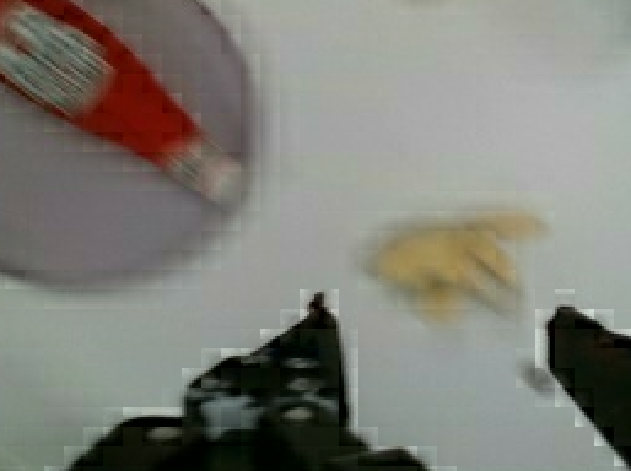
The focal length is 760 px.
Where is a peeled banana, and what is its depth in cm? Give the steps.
Position in the image: (455, 261)
Opposite edges: (452, 220), (460, 317)
Apparent size = sqrt((460 - 452)**2 + (317 - 220)**2) = 97 px
Physical size ~ 7.7 cm
Distance = focal length * physical size / apparent size = 760 * 7.7 / 97 = 60.3 cm
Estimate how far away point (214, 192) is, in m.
0.591
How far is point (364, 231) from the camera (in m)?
0.595
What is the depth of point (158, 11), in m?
0.591
